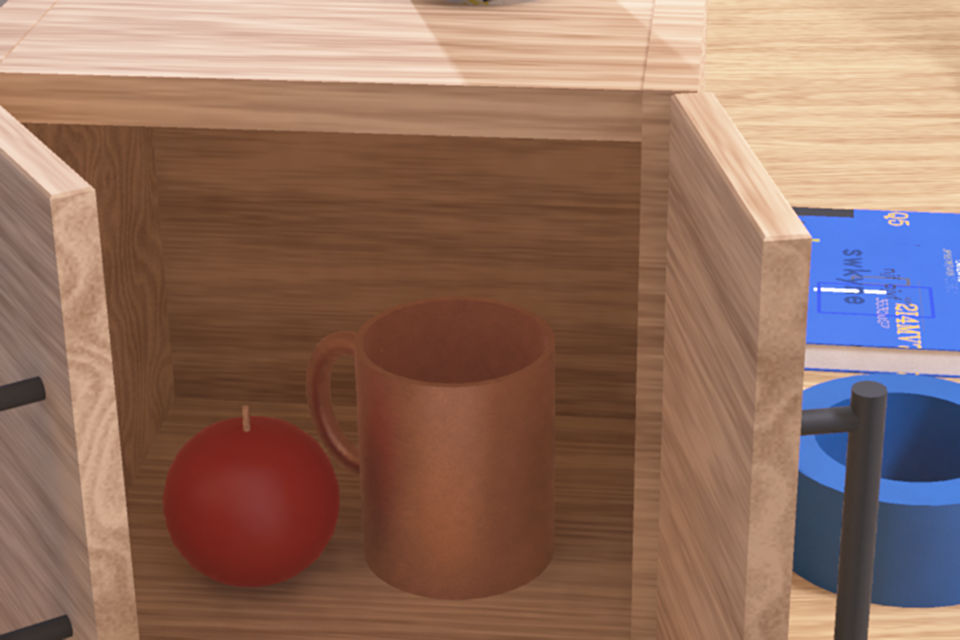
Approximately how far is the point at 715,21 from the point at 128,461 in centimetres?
73.1

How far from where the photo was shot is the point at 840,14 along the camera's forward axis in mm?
1541

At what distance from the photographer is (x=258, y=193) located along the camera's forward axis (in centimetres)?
95.2

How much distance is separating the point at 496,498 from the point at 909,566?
169 millimetres

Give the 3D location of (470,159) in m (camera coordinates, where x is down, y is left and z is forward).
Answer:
(-0.069, 0.004, 0.933)

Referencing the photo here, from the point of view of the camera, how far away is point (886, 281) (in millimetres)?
1111

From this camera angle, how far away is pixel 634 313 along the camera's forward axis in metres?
0.96

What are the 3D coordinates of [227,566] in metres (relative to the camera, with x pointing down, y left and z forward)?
(0.094, 0.096, 0.834)

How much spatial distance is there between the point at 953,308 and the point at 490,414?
354 mm

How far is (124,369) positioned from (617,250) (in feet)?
0.71

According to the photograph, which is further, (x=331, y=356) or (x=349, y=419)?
(x=349, y=419)

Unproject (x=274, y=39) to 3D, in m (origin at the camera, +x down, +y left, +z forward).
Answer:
(-0.098, 0.072, 0.762)

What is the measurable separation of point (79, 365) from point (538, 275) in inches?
12.82

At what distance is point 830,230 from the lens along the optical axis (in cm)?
116.9

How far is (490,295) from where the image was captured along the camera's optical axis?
96.1cm

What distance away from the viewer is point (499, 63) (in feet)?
2.42

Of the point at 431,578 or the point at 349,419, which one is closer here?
the point at 431,578

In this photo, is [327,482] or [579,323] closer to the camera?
[327,482]

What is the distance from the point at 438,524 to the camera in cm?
83.7

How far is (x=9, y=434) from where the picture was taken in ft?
2.44

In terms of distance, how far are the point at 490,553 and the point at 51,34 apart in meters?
0.26
